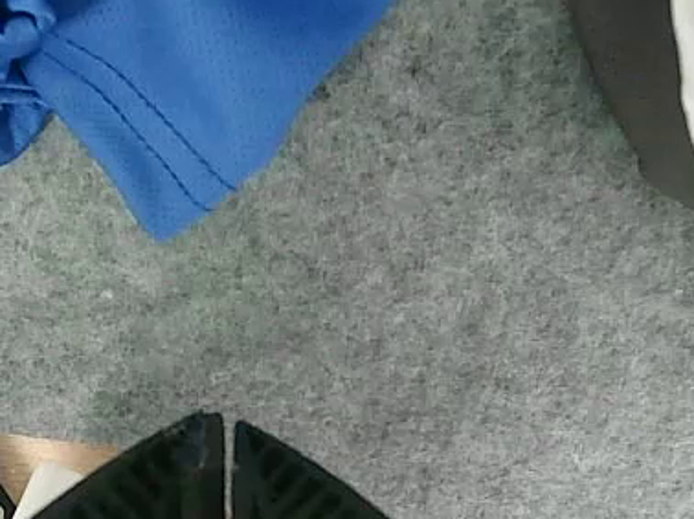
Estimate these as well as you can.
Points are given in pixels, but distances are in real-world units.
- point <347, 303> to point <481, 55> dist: 2.5 in
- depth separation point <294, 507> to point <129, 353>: 3.6 in
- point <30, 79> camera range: 6.9 in
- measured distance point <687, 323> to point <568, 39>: 3.0 in
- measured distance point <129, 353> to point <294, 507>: 4.1 in
